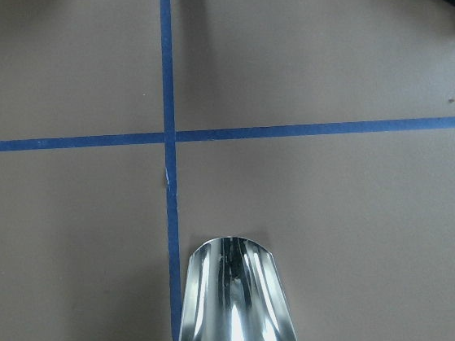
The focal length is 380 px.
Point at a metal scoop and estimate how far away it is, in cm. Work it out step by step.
Position in the image: (234, 304)
Edge pixels: (183, 299), (286, 299)
Apparent size = 286 - 183 = 103 px
Actual size ≈ 8.6 cm
Distance from the camera = focal length · actual size / apparent size = 380 · 8.6 / 103 = 31.7 cm
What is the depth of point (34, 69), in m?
0.361
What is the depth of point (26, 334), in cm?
34.1
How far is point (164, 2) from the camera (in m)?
0.362
